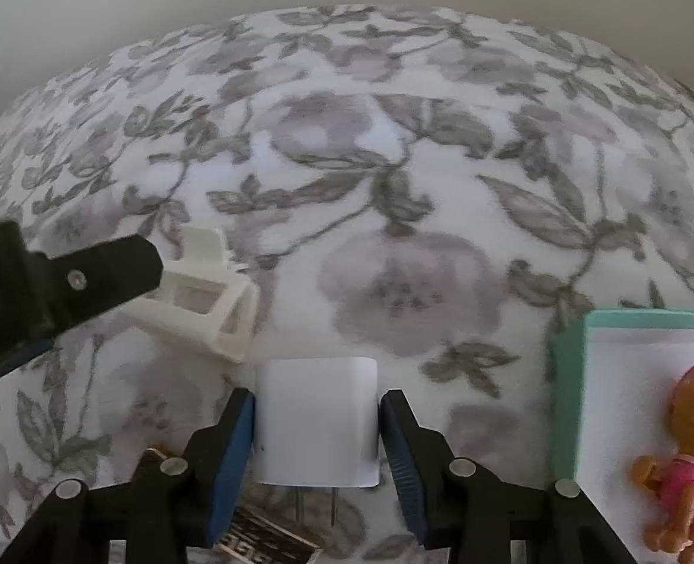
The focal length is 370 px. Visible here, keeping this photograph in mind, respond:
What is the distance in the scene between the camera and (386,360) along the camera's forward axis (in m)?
0.14

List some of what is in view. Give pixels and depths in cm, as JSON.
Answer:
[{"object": "floral bedspread", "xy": [426, 181], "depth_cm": 17.0}, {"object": "teal-rimmed white tray", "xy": [568, 388], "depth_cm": 10.6}, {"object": "gold bar", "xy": [272, 542], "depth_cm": 10.0}, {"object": "white plug-in charger", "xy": [316, 424], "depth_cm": 10.5}]

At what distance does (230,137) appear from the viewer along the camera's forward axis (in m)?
0.19

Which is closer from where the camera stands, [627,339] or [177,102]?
[627,339]

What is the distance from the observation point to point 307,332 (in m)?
0.15

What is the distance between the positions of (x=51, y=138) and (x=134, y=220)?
0.25 metres

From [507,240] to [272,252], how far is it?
107mm

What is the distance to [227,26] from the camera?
0.30 m

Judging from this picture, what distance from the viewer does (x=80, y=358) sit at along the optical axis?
0.511 feet

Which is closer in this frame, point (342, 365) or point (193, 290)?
point (342, 365)

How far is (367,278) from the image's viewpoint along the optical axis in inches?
6.05

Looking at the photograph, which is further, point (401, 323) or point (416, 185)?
point (416, 185)

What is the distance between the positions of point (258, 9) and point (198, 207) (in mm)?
296

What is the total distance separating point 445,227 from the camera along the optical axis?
15.9 centimetres

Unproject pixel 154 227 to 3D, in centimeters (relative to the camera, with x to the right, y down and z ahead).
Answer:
(-10.8, -3.2, 18.4)

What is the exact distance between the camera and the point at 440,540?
0.06 m

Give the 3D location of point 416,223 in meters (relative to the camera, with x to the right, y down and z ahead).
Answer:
(0.032, -0.026, 0.161)

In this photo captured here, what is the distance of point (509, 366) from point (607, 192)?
0.376 feet
